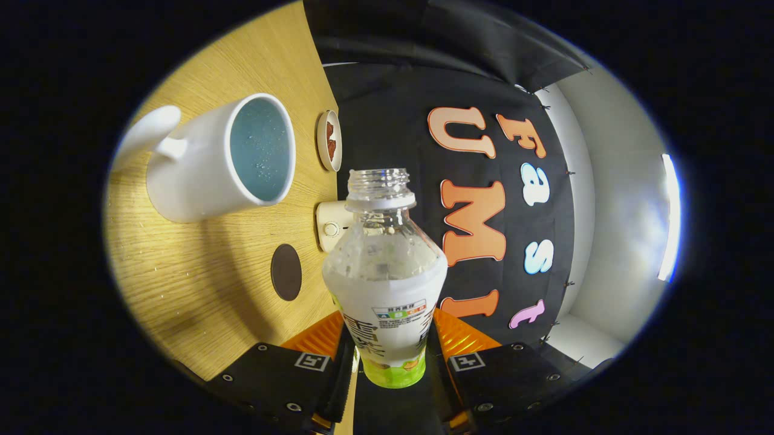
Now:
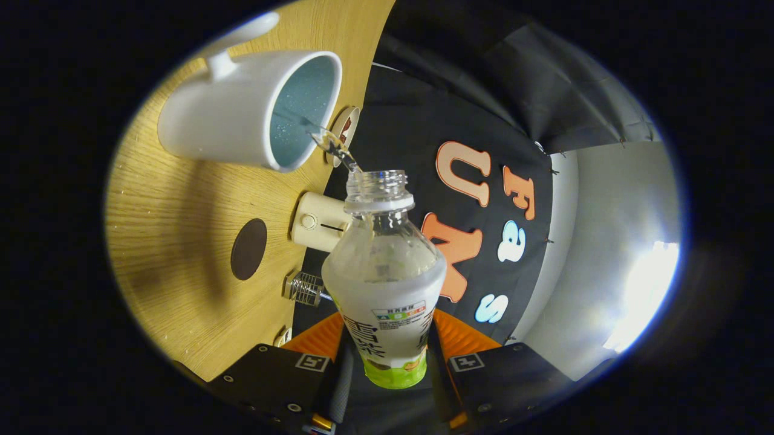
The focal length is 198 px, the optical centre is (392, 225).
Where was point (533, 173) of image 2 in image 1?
[526, 114]
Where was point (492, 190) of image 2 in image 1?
[494, 139]
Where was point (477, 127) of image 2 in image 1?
[452, 86]
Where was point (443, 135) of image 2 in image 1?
[426, 104]
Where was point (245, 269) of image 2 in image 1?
[290, 290]
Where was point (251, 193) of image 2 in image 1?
[267, 225]
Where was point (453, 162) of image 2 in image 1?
[447, 125]
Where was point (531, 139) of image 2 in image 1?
[510, 84]
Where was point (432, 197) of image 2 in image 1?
[439, 165]
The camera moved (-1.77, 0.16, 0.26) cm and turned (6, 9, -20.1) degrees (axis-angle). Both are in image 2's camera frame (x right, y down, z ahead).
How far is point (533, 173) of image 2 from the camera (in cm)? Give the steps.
In image 1: (526, 114)
Lens distortion: too large to triangulate
Depth ≈ 95.2 cm
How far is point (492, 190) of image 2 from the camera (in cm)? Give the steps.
In image 1: (494, 139)
Lens distortion: too large to triangulate
Depth ≈ 81.9 cm
